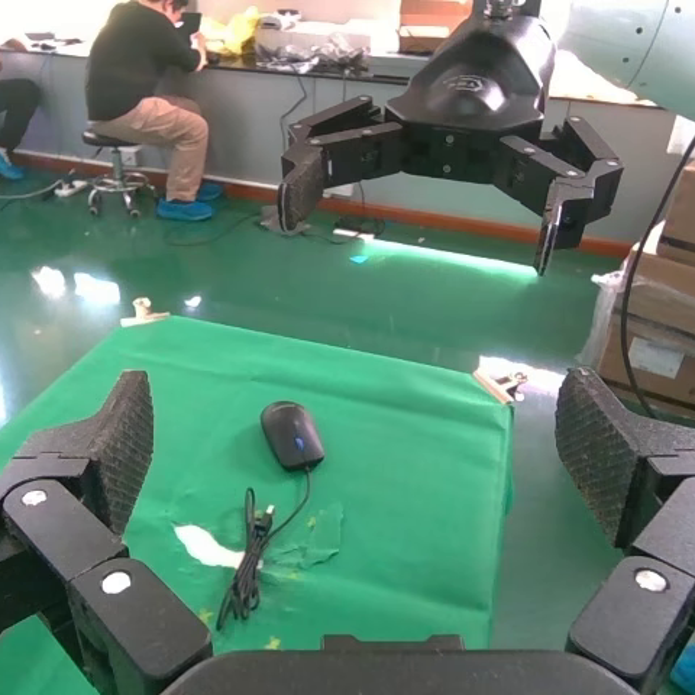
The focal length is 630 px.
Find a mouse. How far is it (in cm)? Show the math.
Pixel: (291, 435)
Edge pixels: (279, 401), (304, 469)
Size in the image = sqrt((304 - 279)^2 + (469 - 401)^2) = 72 px
Physical size ≈ 8.9 cm
Distance from the camera = focal length * physical size / size in the image = 630 * 8.9 / 72 = 77.9 cm
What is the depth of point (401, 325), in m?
2.513
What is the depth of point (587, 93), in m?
2.755
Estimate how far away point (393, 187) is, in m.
3.328
